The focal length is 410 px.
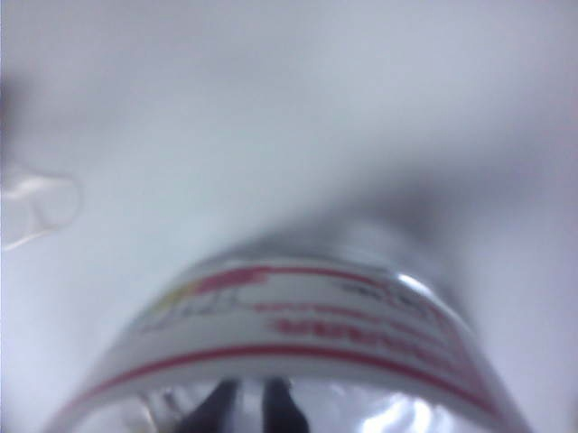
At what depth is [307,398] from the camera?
0.099 metres

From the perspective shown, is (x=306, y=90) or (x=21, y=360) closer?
(x=306, y=90)

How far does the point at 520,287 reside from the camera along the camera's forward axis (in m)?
0.090

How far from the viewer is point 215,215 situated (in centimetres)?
8.7

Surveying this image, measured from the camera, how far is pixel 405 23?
0.073 meters

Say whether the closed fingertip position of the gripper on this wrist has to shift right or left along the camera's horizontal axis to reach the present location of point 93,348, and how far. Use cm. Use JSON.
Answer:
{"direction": "left", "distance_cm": 3.9}

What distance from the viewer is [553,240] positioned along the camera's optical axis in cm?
8.6

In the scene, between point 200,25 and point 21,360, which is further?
point 21,360

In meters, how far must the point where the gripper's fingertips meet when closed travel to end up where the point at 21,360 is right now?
0.058

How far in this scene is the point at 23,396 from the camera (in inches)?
4.06

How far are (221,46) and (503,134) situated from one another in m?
0.056

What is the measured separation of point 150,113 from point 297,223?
0.037 metres

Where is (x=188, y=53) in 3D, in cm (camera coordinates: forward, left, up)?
(7.7, 2.0, 3.1)

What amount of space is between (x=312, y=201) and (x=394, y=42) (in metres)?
0.033

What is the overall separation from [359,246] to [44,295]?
0.237 ft

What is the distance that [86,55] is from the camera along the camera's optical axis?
77mm

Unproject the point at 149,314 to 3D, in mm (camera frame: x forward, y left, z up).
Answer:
(93, 33, -22)

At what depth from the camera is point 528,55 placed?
0.244ft

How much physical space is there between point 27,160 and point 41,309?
35 mm

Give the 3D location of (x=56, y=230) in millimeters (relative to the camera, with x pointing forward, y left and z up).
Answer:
(89, 52, -3)

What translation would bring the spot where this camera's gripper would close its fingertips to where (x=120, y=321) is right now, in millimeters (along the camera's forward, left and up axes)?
(1, 32, 14)

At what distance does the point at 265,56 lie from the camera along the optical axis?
0.076 metres

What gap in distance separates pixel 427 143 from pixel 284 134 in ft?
0.093

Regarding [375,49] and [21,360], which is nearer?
[375,49]
